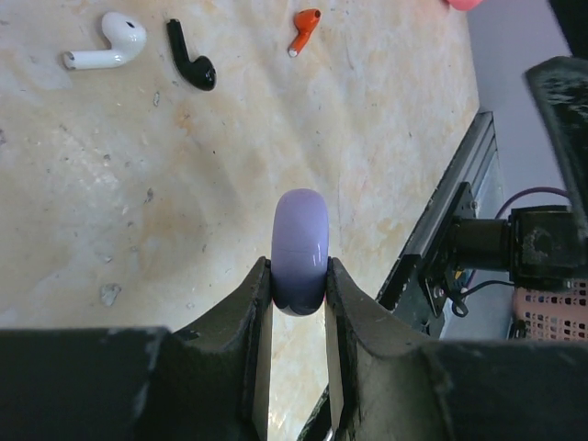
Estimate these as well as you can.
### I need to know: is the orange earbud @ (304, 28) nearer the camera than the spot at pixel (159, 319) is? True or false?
false

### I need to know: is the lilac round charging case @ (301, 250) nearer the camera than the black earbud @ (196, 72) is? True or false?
true

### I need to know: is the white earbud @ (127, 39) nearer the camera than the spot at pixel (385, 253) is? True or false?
true

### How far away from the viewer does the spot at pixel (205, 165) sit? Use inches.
7.0

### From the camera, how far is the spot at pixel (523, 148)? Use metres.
0.640

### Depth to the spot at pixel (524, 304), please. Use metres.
0.766

